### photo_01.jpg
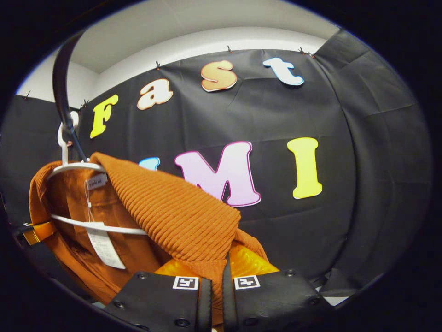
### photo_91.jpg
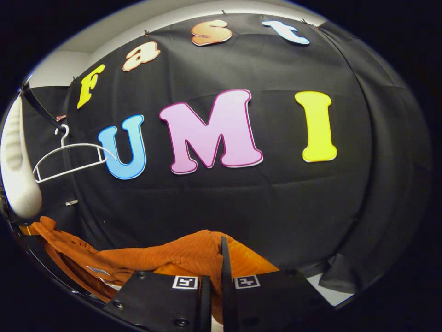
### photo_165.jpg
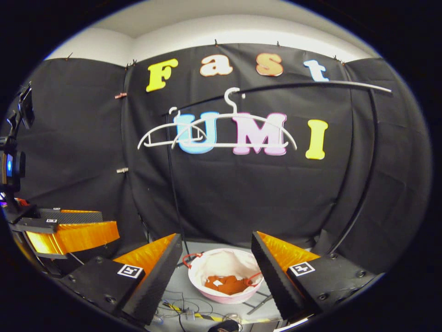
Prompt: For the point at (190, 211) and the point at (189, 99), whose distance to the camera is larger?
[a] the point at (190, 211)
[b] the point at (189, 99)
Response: [a]

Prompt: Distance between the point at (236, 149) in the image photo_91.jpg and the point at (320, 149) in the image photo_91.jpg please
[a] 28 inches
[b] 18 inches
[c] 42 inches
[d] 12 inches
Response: [d]

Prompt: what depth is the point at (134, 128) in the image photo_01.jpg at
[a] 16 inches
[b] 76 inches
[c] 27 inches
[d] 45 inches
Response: [c]

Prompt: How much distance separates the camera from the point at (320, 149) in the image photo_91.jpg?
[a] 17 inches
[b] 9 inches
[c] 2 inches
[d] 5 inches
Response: [a]

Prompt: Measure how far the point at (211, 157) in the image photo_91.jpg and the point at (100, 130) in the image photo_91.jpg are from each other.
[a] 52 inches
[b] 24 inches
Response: [b]

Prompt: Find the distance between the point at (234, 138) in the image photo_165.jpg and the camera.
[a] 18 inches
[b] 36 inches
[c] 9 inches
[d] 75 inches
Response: [b]

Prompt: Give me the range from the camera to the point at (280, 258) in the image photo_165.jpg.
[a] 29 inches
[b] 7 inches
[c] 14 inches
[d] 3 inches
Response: [d]

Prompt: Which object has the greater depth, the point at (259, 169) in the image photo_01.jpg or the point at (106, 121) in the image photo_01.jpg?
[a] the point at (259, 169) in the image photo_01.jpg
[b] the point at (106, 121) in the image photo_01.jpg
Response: [b]

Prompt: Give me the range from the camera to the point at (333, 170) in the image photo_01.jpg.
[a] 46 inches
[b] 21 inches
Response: [b]

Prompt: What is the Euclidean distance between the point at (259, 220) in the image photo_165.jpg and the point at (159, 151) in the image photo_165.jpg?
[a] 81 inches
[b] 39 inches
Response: [b]

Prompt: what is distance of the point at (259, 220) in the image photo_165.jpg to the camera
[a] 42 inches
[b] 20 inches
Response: [a]

